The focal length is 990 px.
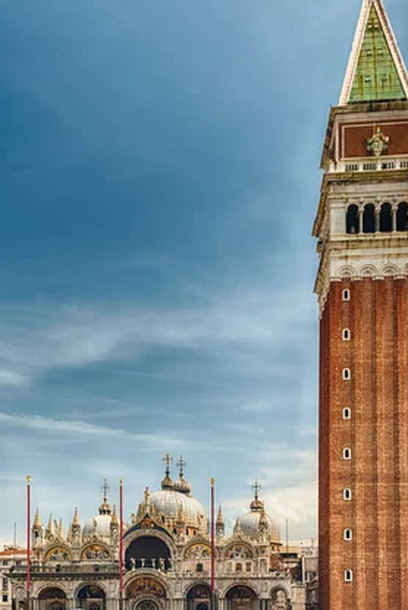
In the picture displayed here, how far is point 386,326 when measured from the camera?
64506 millimetres

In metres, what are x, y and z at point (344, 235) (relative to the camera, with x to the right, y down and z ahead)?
(9.26, -4.60, 65.80)

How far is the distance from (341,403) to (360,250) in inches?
403

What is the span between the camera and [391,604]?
5974 centimetres

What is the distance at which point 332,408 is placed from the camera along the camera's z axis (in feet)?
208

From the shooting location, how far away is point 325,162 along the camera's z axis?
73326mm

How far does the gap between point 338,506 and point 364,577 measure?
14.9ft

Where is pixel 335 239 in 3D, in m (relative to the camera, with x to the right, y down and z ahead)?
(8.64, -4.29, 65.47)

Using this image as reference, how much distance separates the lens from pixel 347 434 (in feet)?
207

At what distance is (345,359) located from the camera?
64.4m

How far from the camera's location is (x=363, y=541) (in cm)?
6115

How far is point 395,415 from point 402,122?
65.8ft

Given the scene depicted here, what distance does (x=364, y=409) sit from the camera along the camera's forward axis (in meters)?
63.4

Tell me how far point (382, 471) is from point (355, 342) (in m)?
8.49

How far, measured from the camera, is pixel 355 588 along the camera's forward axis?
60359mm

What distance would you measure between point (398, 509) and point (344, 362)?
9.94 meters

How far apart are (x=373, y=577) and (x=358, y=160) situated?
89.2 ft

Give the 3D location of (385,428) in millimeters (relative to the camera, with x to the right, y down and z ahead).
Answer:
(11502, 7873, 62768)
